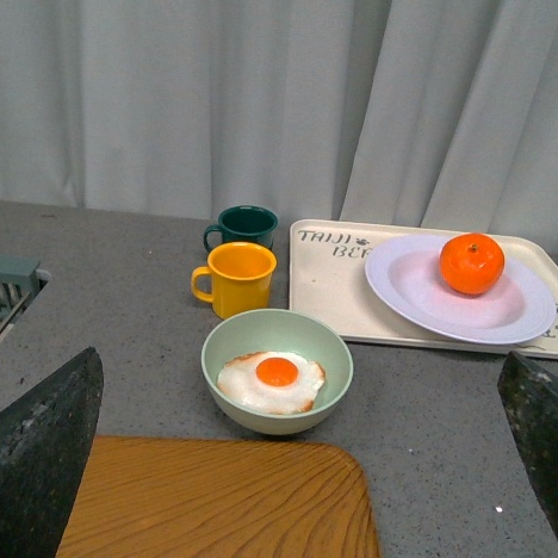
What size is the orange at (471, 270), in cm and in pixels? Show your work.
Real size ≈ 7.8 cm
Endpoints: (471, 233), (471, 295)
Size in the image = 295 - 233 = 62 px
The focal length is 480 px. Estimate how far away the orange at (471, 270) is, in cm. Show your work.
Distance = focal length * real size / size in the image = 480 * 7.8 / 62 = 60.4 cm
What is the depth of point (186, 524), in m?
0.338
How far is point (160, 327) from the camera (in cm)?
53.8
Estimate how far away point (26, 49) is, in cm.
64.2
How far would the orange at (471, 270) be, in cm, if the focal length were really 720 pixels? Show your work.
Distance = focal length * real size / size in the image = 720 * 7.8 / 62 = 90.6 cm
